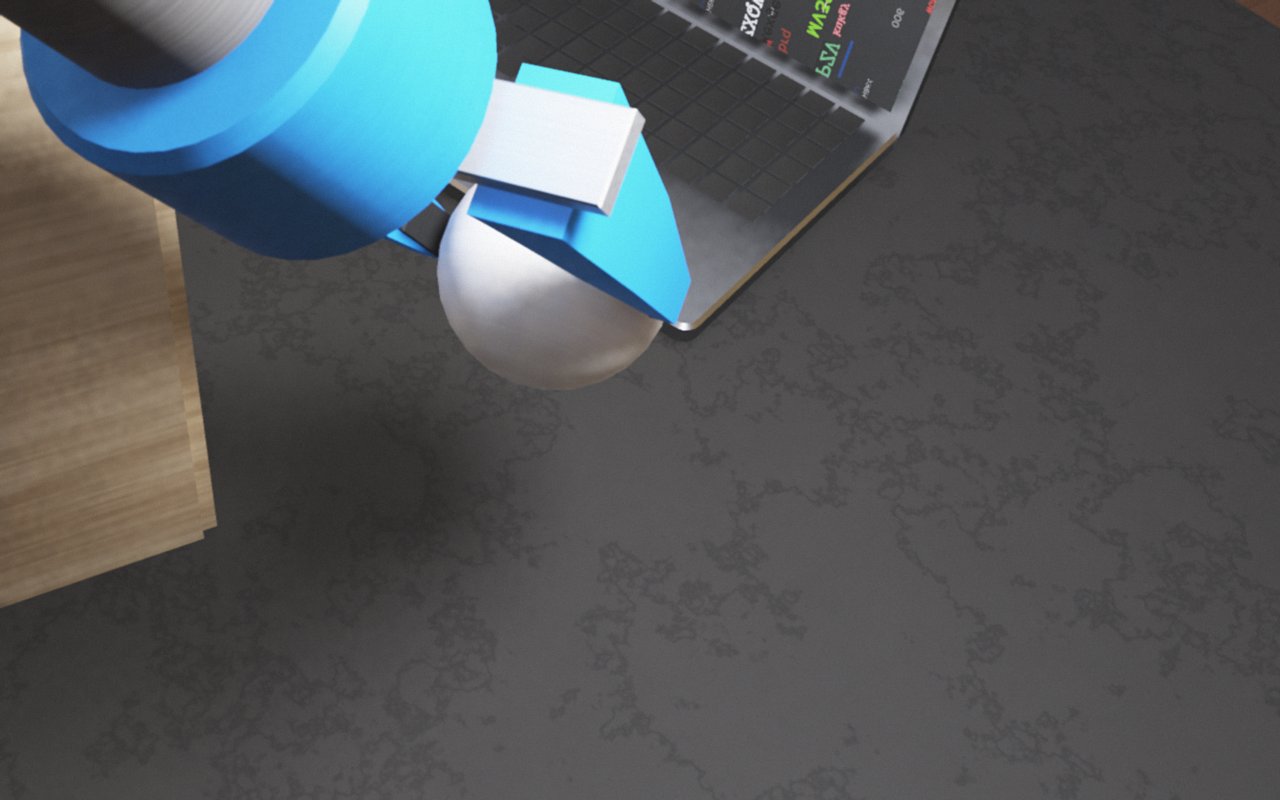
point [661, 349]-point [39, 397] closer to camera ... point [39, 397]
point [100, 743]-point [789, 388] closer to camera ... point [100, 743]
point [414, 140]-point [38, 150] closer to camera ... point [414, 140]
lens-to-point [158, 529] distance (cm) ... 52.9
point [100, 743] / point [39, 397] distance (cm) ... 12.5
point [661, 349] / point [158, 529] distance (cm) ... 23.3
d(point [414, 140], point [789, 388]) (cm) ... 39.9
